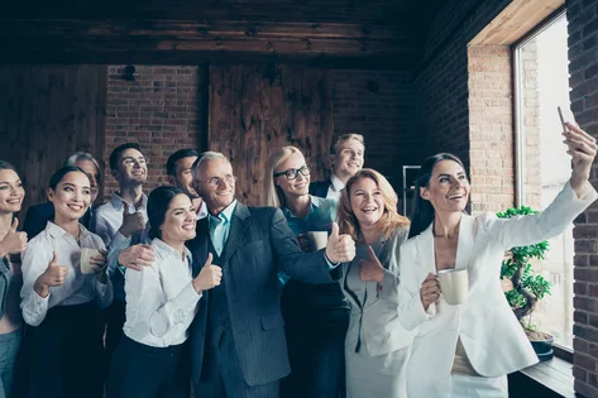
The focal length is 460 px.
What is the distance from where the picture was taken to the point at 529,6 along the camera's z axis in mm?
3230

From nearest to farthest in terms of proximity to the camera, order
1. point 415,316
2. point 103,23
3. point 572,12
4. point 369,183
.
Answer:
point 415,316
point 369,183
point 572,12
point 103,23

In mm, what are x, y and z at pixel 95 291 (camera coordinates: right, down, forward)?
(-944, 428, 2078)

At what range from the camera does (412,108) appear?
533 cm

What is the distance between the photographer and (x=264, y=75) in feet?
17.3

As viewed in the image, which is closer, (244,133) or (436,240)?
(436,240)

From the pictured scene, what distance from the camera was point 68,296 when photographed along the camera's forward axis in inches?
78.3

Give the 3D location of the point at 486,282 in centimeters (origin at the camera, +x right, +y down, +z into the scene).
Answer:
(68, 30, 169)

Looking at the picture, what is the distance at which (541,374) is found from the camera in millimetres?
2597

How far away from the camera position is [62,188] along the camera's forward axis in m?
2.06

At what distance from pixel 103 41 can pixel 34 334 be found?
3803 millimetres

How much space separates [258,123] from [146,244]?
3.54m

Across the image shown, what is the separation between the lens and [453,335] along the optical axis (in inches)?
65.8

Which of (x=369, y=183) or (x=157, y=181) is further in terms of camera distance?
(x=157, y=181)

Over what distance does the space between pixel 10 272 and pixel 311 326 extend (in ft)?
4.45

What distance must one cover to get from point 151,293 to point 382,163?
154 inches

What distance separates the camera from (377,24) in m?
4.98

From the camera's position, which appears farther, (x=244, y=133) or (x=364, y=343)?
(x=244, y=133)

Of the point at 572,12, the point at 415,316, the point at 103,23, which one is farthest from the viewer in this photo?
the point at 103,23

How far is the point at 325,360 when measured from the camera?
2.14 metres

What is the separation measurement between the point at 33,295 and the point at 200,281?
2.54ft

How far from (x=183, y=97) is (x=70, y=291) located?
3.65 meters

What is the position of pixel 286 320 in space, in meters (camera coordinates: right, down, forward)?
(-0.06, 0.59, 2.20)
